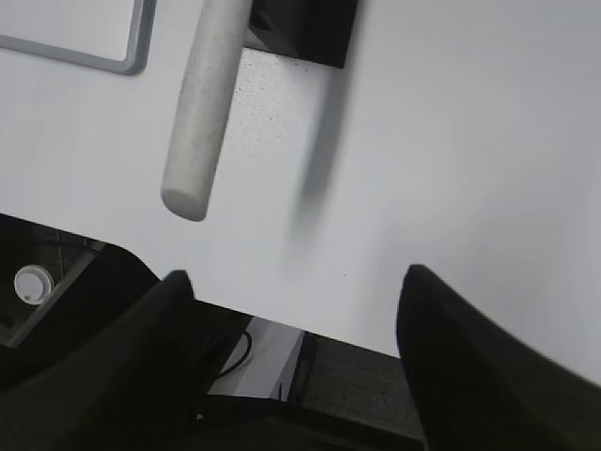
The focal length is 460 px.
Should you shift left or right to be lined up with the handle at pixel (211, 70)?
Hmm, left.

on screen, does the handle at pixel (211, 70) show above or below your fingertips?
The handle at pixel (211, 70) appears above the fingertips in the picture.

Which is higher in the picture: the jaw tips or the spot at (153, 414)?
The jaw tips are higher in the picture.

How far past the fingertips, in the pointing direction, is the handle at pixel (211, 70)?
Close to 8.0 cm.

